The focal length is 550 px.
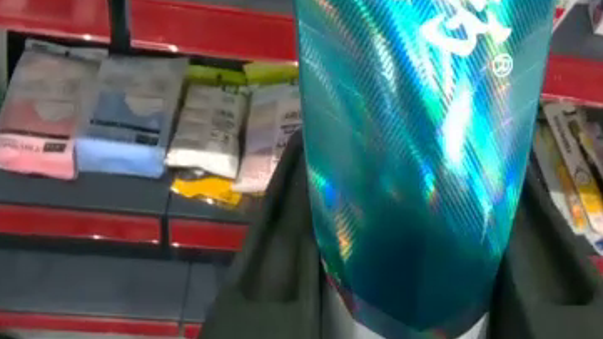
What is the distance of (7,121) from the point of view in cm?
80.1

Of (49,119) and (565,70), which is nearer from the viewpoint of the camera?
(565,70)

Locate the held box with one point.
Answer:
(428,75)

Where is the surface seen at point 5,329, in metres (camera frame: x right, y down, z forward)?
(-0.589, 0.321, 1.146)

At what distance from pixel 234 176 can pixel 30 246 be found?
0.60m

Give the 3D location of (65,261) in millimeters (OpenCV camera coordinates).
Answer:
(-483, 189, 1164)

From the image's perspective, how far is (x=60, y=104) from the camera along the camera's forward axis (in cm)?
82.4

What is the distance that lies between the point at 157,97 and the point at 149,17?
0.42 m

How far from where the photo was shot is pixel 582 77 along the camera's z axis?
464 millimetres

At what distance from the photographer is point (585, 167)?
0.90 m

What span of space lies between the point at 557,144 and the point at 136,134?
684mm

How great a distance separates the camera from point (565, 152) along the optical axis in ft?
2.96

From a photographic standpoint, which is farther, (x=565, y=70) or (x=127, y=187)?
(x=127, y=187)

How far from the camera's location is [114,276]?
1160 millimetres

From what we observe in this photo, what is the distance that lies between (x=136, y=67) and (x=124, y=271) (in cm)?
48.3

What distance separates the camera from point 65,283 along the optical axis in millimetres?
1146

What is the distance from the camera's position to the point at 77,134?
797mm

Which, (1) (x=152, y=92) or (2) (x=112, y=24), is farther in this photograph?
(1) (x=152, y=92)
